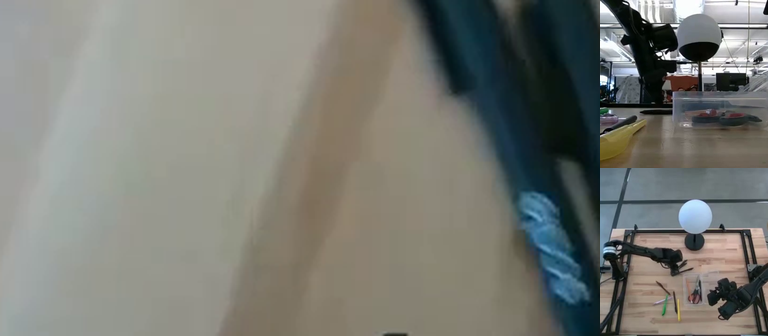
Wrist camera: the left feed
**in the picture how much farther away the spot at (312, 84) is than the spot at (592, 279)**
0.024 metres

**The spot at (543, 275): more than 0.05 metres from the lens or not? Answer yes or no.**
Yes

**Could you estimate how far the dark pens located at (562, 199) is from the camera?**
0.115 metres

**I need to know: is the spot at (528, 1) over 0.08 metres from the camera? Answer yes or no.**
Yes

